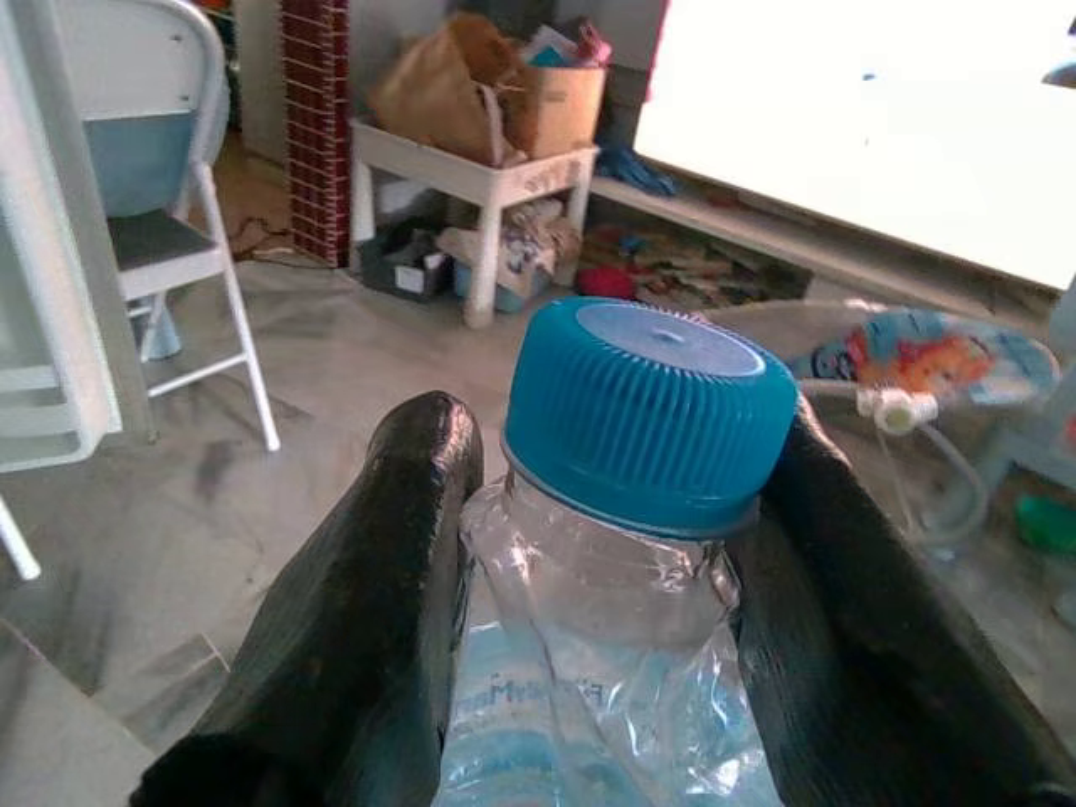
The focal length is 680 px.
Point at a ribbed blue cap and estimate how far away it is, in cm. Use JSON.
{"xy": [651, 416], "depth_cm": 6.4}
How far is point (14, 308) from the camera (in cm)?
68.9
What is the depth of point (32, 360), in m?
0.71
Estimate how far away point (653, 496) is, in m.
0.07
